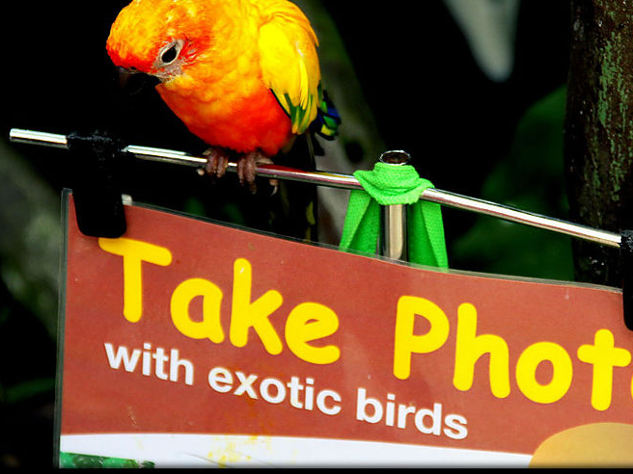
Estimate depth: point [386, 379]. approx. 32.3 in
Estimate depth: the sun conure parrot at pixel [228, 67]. approx. 36.6 in
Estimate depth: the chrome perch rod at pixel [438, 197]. approx. 31.7 in
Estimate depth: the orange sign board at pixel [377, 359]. approx. 32.2 in
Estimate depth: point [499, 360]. approx. 31.2 in
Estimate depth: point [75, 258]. approx. 35.1 in
